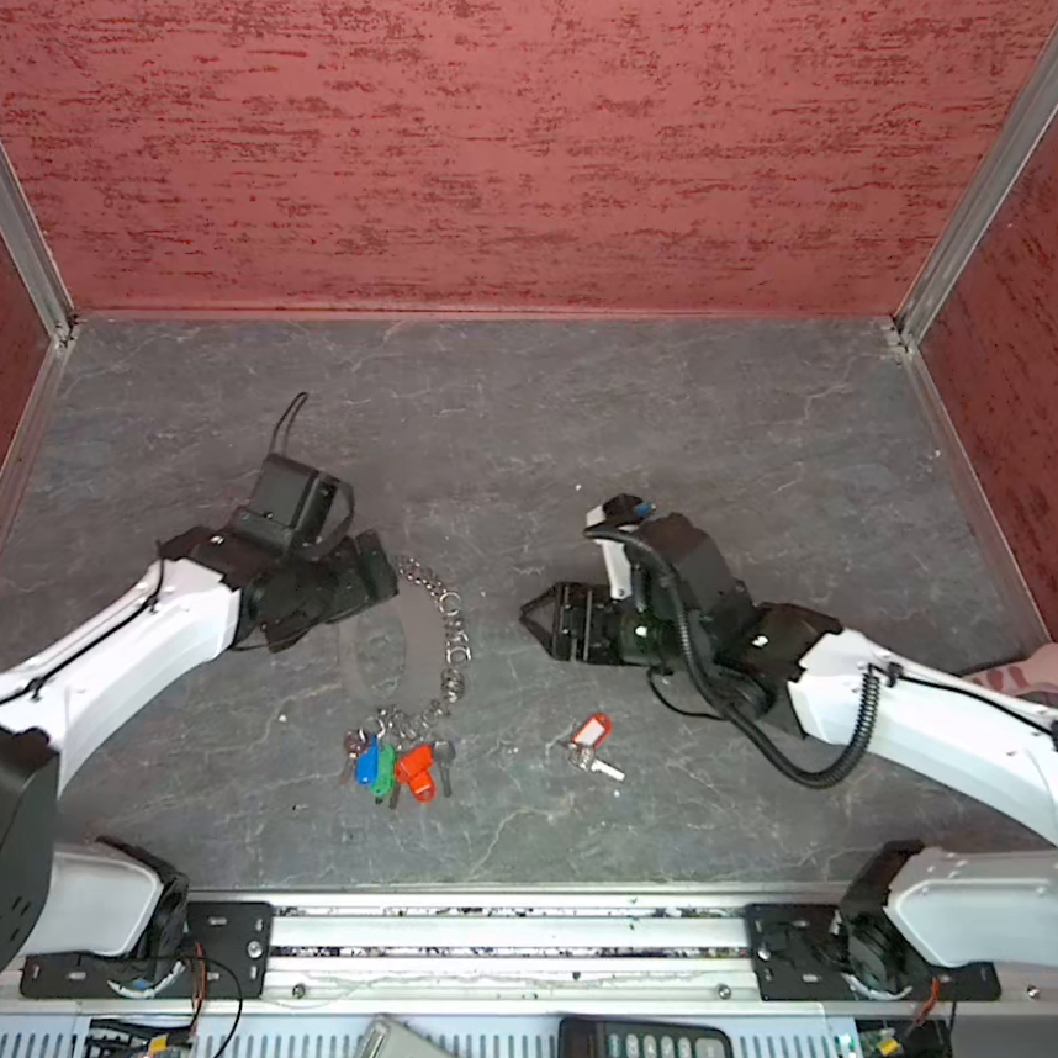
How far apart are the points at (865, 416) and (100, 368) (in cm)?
99.6
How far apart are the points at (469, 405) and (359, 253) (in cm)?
25.1
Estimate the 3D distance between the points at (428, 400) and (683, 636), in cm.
56.5
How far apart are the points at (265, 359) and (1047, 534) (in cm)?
96.5
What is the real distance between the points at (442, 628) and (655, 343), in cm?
50.8
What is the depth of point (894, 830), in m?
0.815
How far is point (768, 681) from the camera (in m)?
0.613
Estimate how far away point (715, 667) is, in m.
0.643
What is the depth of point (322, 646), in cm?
93.2
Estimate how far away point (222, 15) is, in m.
0.935
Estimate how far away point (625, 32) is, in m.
0.950
